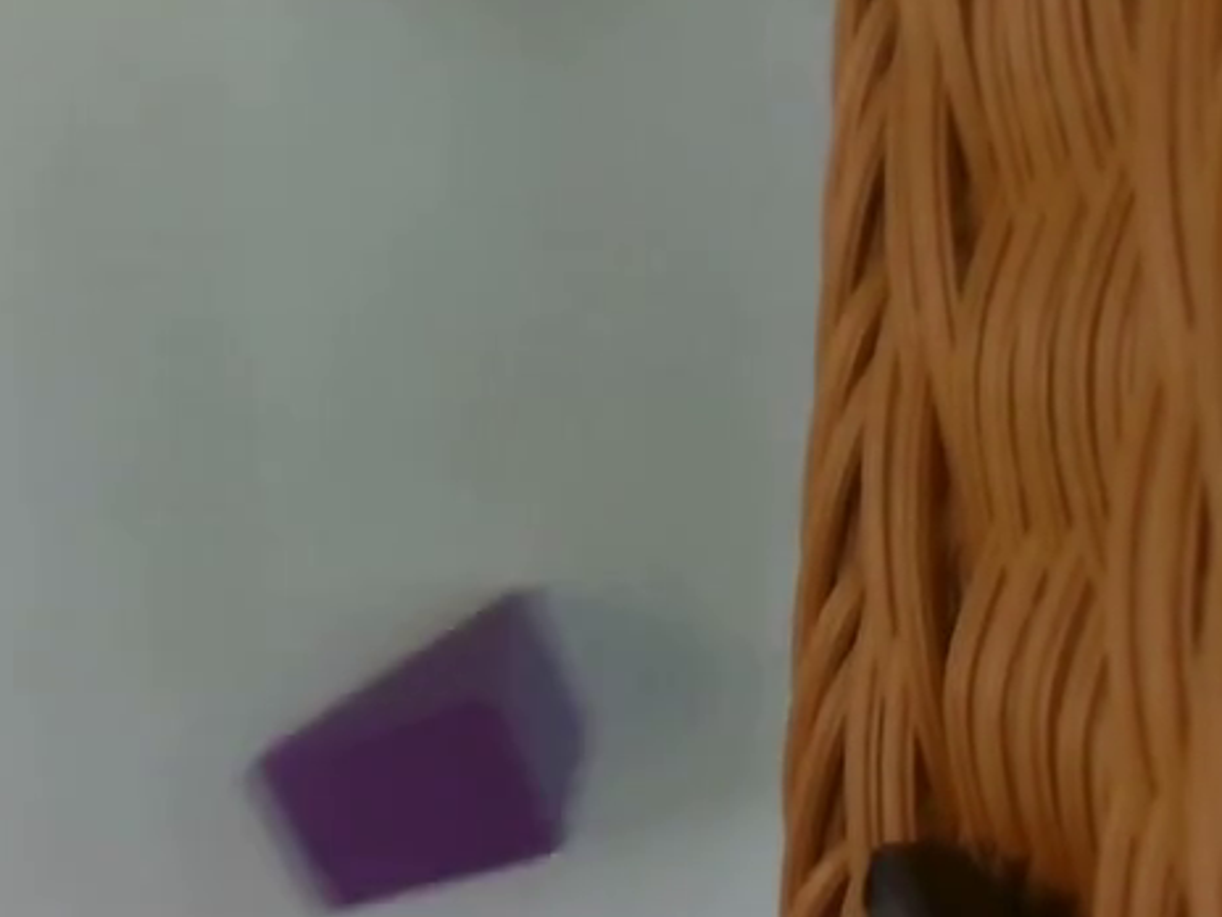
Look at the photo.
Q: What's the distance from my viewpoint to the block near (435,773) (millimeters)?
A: It's 251mm away.
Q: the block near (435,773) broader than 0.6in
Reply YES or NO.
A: YES
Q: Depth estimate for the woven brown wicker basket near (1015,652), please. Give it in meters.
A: 0.108m, roughly.
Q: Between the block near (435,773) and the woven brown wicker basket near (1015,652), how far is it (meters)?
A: approx 0.150m
